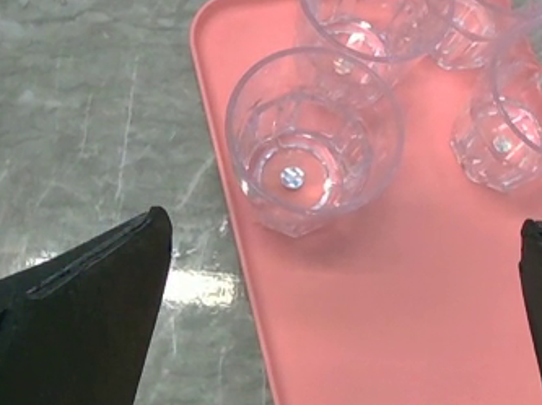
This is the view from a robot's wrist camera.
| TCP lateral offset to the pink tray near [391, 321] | right: 1.8 cm |
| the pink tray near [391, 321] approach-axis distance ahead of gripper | 7.8 cm |
